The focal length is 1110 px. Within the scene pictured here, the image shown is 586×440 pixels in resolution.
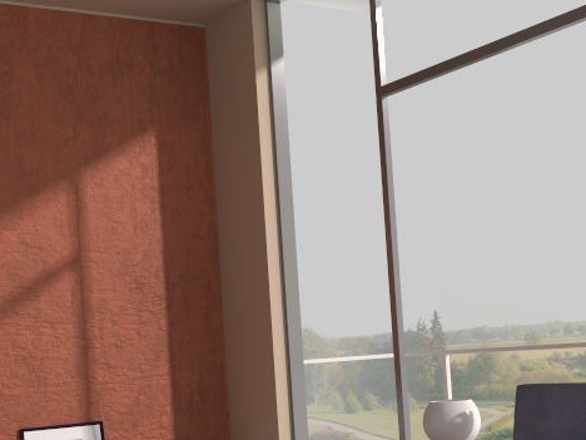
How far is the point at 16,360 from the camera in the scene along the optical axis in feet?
19.9

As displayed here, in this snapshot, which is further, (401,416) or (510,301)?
(510,301)

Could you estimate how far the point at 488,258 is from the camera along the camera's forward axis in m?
22.8

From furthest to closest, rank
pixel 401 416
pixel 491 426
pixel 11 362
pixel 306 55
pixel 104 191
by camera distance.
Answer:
pixel 306 55
pixel 491 426
pixel 104 191
pixel 11 362
pixel 401 416

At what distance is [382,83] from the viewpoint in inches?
220

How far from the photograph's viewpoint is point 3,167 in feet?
20.2

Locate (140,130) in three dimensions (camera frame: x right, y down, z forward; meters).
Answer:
(-0.88, -0.51, 6.62)

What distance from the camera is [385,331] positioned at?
2296 cm

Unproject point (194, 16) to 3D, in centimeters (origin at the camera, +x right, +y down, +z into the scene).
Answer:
(-58, -120, 676)

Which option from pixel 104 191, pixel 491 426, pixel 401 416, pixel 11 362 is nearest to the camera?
pixel 401 416

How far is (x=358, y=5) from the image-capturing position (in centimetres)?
671

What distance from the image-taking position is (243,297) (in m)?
6.51

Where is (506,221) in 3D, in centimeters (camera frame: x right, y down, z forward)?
(442, 2, 2283)

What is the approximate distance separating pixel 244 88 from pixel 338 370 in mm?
17012

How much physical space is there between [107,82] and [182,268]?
3.80 feet

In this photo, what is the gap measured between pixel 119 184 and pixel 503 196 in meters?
17.2

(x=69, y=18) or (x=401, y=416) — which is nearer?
(x=401, y=416)

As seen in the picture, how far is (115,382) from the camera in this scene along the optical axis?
632cm

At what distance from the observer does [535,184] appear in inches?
898

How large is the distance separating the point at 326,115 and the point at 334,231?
245 centimetres

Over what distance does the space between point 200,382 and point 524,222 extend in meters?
17.1

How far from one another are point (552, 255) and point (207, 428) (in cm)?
1707

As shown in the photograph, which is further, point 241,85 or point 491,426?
point 491,426
